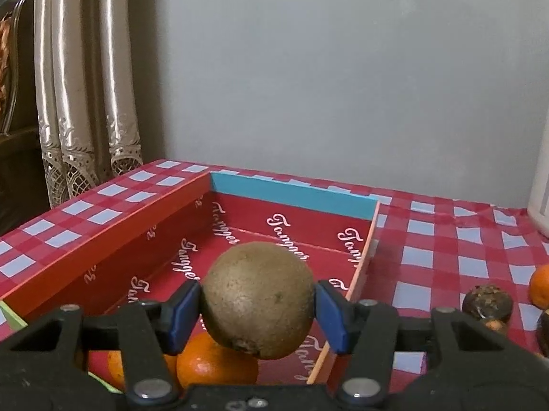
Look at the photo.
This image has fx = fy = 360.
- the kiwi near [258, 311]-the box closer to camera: The kiwi
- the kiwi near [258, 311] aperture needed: 3.8 cm
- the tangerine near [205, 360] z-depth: 15.9 cm
